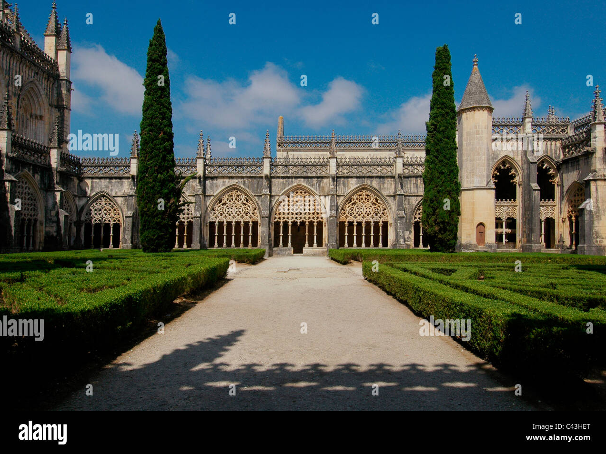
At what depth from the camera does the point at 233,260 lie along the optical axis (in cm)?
1792

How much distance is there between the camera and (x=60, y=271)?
8.59 m

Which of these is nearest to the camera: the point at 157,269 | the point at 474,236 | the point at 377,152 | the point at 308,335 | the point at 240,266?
the point at 308,335

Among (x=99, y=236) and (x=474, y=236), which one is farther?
(x=99, y=236)

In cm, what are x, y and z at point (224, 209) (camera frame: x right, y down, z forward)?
(-567, -129, 2675)

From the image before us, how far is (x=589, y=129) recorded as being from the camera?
22125 mm

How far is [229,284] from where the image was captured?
1200cm

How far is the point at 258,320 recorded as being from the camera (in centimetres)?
722

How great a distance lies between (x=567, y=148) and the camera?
2431 cm

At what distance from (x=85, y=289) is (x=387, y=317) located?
560 centimetres

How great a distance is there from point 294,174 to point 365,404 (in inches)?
928

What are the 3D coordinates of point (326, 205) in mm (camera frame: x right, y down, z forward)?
(1672, -1548, 26353)

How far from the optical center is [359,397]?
3.81m

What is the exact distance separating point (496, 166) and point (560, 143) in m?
4.58

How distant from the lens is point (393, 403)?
3.67 m

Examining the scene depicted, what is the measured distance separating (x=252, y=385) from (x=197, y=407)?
694 millimetres

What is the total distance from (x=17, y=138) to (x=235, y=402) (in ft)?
75.8

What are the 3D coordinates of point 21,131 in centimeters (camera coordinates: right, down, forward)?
(-2043, -694, 2695)

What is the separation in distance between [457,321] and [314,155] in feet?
93.9

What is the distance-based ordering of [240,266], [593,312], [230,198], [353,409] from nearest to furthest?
[353,409], [593,312], [240,266], [230,198]

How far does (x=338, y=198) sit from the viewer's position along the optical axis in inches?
1039

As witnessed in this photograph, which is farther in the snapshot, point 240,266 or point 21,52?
point 21,52

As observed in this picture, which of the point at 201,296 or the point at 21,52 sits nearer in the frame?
the point at 201,296
